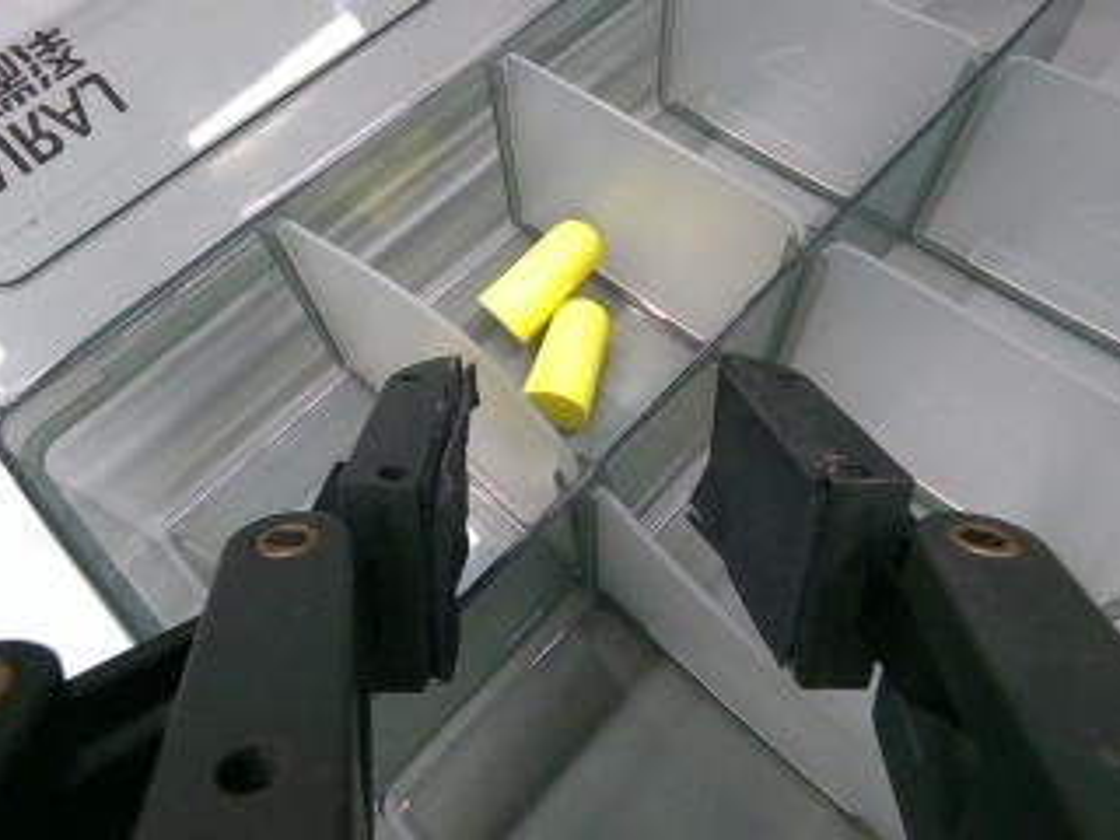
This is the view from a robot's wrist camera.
(1) Imagine someone sliding the lid over to the yellow foam earplug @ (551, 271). Right or left, in the image?
Solution: right
(2) Ignoring left and right, is the yellow foam earplug up or down from the lid in the picture?
Solution: down
